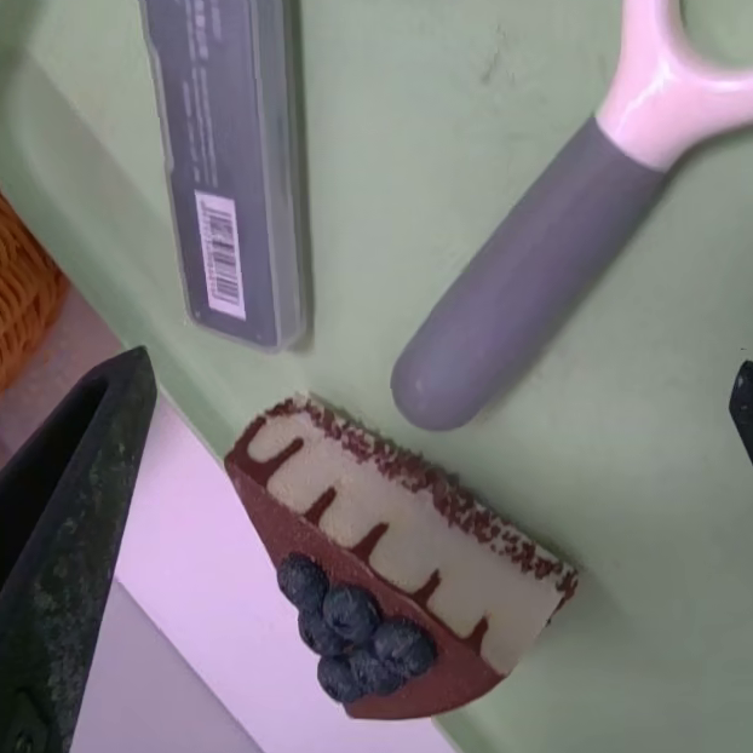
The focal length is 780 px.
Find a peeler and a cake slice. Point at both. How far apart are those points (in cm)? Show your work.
Peeler: pixel (679, 99), depth ≈ 13.0 cm
Cake slice: pixel (426, 590), depth ≈ 19.6 cm
Offset across the image ≈ 10.5 cm
Depth offset = 19.6 - 13.0 = 6.6 cm
Straight-line distance = √(offset across the image² + depth offset²) = √(10.5² + 6.6²) = 12.4 cm
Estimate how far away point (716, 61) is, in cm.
13.6
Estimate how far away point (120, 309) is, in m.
0.261
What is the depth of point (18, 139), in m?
0.250
